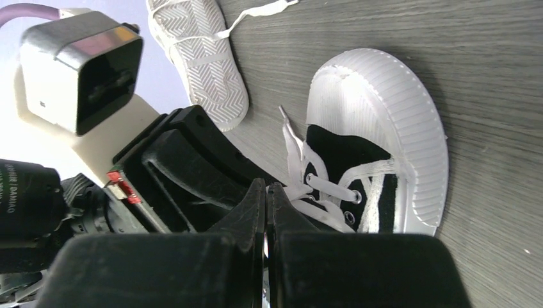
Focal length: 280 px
1. Were the shoe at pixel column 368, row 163 dragged directly toward the gripper, would it drift left or right in this view?
left
2. Suppose the picture is drawn on a screen starting at its top row. Which shows up first, the white ribbed sole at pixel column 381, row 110 or the shoe?
the white ribbed sole
3. If this photo were flipped top-to-bottom, on which side would the shoe appear, left or right?
right
4. If the picture were flipped upside down, would the white ribbed sole be below the shoe?
yes
5. Cutting the print down the middle and keeping only the right piece, would you still have most of the white ribbed sole?
yes
6. When the gripper slides sideways to push the white ribbed sole, which side of the gripper leads, right or left, from the camera's view?
right
